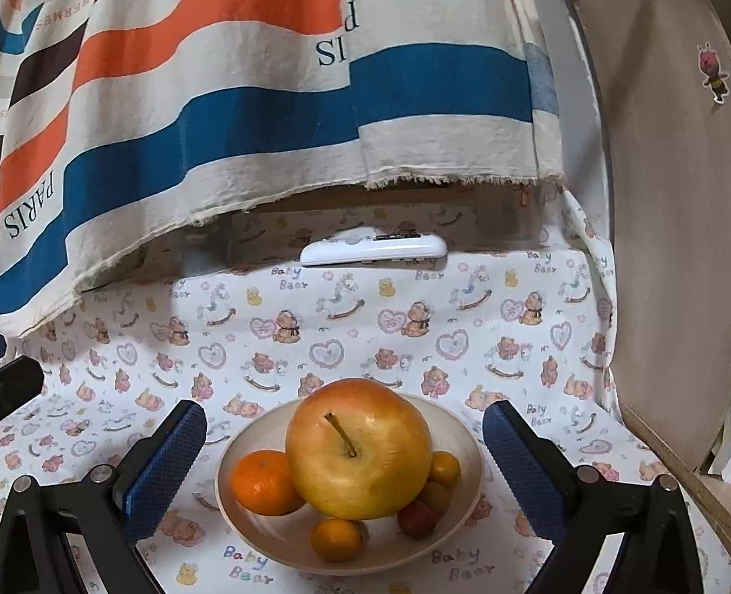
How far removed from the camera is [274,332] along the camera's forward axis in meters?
0.336

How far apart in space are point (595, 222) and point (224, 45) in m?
0.425

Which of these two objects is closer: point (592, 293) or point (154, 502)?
point (154, 502)

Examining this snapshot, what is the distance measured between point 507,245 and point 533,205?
5.4cm

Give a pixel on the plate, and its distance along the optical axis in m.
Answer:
[249, 515], 0.180 m

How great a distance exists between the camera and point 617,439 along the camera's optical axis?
233 millimetres

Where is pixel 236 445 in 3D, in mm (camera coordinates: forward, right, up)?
(238, -104, -122)

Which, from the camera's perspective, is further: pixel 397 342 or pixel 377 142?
pixel 397 342

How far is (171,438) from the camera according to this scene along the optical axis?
0.255 feet

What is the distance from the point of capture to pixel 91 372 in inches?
13.63

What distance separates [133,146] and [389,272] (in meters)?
0.291

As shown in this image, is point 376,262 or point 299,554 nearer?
point 299,554

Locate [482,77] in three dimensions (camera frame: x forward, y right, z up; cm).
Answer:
(21.2, 9.6, 17.6)

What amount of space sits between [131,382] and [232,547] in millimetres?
294

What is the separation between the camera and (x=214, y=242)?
13.45 inches

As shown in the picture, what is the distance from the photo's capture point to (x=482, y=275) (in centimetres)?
32.1

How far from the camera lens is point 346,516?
15.8cm

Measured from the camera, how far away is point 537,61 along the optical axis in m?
0.203
